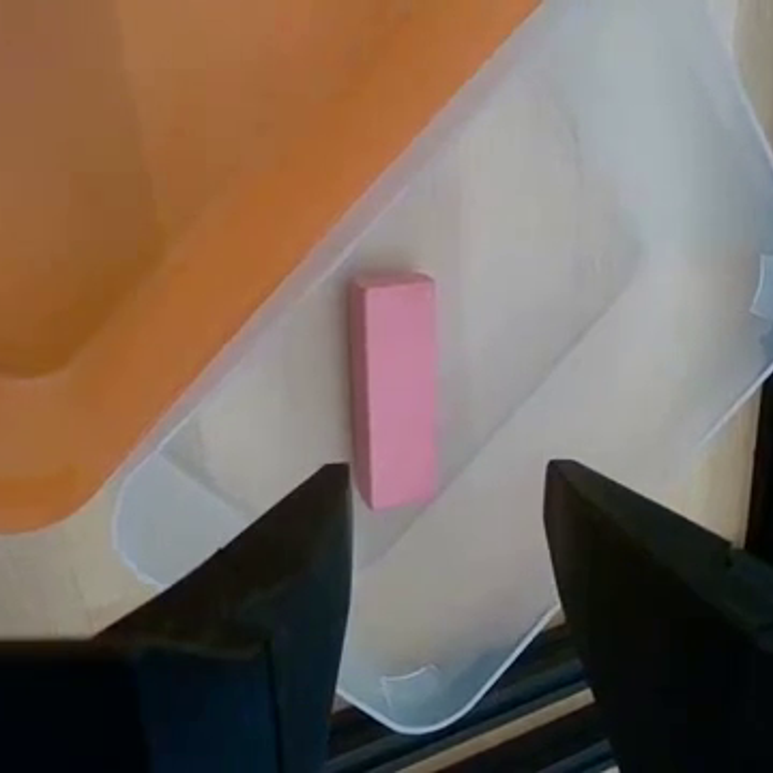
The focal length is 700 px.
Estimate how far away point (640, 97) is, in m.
0.242
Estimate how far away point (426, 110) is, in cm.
15.0
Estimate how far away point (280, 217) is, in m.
0.173
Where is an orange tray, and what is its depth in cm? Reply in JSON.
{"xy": [13, 194], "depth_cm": 18.0}
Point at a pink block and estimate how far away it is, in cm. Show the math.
Position in the image: (394, 387)
Endpoints: (392, 271), (392, 507)
Span in pixels = 507 - 271 = 236 px
Actual span ~ 7.8 cm
Depth = focal length * actual span / span in pixels = 700 * 7.8 / 236 = 23.1 cm
